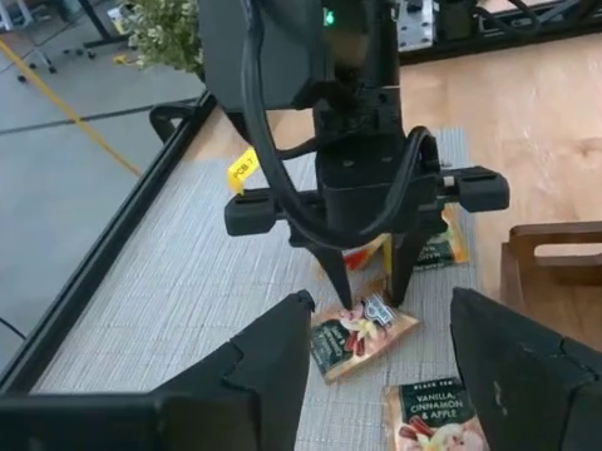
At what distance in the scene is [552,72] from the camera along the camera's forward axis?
0.431 meters

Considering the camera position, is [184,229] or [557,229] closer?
[557,229]

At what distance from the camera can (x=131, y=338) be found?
0.361 metres

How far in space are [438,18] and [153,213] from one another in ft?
1.439

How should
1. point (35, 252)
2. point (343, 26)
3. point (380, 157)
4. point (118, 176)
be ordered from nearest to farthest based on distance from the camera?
point (343, 26)
point (380, 157)
point (35, 252)
point (118, 176)

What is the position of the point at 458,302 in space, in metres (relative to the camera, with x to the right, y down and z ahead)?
(0.038, 0.019, 0.095)

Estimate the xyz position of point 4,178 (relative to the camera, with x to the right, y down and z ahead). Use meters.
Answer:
(-1.978, -0.315, 2.900)

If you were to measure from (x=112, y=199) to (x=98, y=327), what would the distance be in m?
2.098

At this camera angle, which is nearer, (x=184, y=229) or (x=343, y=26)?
(x=343, y=26)

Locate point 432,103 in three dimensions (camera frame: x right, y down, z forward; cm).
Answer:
(15.3, -14.3, 46.3)

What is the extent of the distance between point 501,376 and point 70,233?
2.436 metres

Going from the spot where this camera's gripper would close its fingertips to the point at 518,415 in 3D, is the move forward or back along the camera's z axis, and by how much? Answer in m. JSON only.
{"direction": "back", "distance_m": 0.039}

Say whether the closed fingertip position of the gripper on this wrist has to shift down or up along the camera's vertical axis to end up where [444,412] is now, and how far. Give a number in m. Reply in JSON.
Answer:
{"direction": "down", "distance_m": 0.092}

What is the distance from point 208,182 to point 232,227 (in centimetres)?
23.7

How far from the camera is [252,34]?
16.5cm

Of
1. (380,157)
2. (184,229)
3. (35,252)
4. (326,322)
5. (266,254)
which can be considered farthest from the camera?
(35,252)

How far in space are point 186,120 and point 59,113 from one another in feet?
11.447

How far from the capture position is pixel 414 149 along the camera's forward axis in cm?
20.8

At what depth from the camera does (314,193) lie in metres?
0.284

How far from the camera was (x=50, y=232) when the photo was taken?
225.9 cm

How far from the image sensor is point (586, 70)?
0.414 meters

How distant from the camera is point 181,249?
0.424m

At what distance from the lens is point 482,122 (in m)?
0.411

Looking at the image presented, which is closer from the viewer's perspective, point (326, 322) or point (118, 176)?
point (326, 322)

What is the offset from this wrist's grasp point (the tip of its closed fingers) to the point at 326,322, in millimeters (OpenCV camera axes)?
(-1, 53, 198)

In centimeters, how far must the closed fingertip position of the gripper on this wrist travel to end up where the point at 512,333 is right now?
4.1

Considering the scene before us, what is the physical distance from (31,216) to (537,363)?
9.318ft
